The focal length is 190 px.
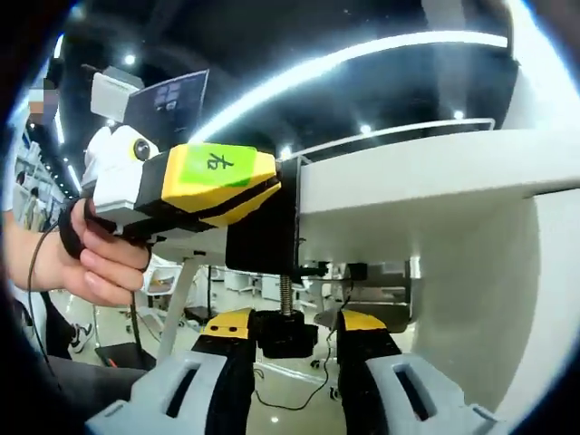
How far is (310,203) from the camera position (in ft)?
0.273

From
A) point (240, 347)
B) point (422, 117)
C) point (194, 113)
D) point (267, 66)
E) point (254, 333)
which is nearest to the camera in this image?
point (240, 347)

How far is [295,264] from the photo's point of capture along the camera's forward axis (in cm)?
8.0

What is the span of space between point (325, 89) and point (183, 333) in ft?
10.911

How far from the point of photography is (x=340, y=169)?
0.257ft

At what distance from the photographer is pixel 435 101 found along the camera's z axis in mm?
1981

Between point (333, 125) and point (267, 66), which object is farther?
point (333, 125)

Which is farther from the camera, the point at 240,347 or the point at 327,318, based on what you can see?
the point at 327,318

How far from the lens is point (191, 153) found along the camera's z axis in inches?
2.62

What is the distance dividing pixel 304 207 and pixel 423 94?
3.208 metres

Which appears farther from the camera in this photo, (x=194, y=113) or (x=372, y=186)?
(x=194, y=113)

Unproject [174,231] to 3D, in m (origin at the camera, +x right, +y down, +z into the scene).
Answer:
(-0.078, 0.008, 0.102)

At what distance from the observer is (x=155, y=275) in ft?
3.673

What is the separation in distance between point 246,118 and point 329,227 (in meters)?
3.328

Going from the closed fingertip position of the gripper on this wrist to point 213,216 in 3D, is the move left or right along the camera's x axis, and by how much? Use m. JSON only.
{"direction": "left", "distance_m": 0.053}

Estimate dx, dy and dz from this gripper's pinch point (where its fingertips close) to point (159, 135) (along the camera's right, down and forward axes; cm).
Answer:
(-72.7, -48.3, 59.4)

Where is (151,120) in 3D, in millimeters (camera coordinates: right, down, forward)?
(-793, -530, 696)

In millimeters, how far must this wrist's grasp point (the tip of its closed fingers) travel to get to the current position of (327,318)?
835

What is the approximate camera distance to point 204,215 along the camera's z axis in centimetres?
8.6

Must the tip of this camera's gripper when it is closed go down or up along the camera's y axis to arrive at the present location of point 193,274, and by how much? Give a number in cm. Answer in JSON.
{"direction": "down", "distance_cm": 16.0}

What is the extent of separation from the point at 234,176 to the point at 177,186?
0.023m

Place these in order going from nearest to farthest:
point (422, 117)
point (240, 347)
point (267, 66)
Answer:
point (240, 347) < point (267, 66) < point (422, 117)

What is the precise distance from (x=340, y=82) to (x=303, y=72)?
688 millimetres

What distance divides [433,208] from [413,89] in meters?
3.070

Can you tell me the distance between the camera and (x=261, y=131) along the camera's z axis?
3168 mm

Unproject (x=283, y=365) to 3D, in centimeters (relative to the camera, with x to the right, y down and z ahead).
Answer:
(-10.5, 95.8, 97.4)

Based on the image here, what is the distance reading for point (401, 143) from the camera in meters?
0.065
